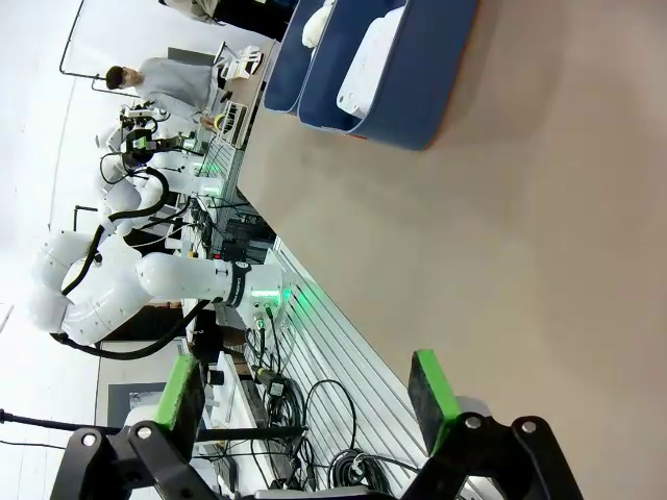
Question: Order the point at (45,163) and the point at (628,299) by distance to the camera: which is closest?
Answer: Closer: the point at (628,299)

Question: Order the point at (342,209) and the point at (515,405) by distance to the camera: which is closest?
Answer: Closer: the point at (515,405)

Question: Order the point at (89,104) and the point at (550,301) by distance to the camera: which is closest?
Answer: Closer: the point at (550,301)

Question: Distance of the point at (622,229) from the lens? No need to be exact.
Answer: Estimated at 213 millimeters.

